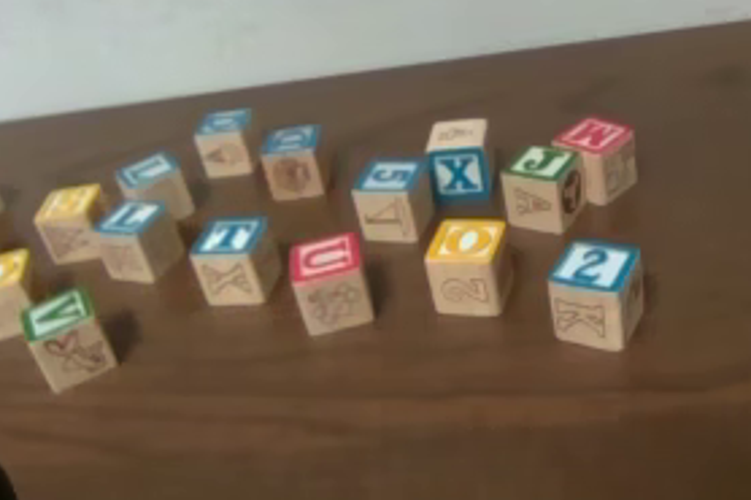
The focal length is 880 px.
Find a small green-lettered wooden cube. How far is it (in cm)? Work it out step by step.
Pixel: (63, 333)
Edge pixels: (50, 301), (84, 380)
Apparent size = sqrt((84 - 50)**2 + (380 - 301)**2) = 86 px
Actual size ~ 3.8 cm
Distance from the camera = focal length * actual size / apparent size = 880 * 3.8 / 86 = 38.9 cm
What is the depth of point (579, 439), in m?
0.31
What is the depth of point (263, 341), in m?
0.39
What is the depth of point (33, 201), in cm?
55.2
